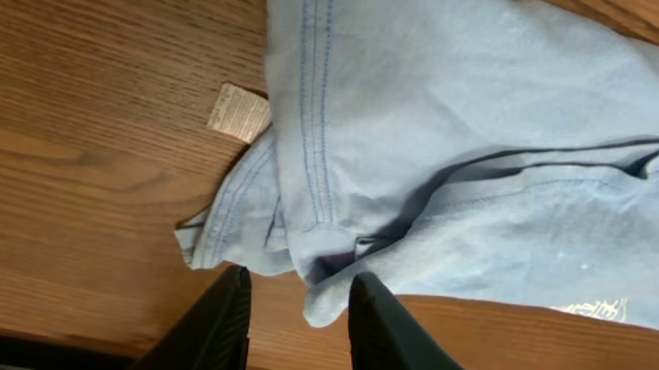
lateral gap from the gripper to the tan label = left 28 millimetres
the tan label depth from viewpoint = 198 millimetres
the blue cloth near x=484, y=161 along-axis offset from fingertips = 104 millimetres
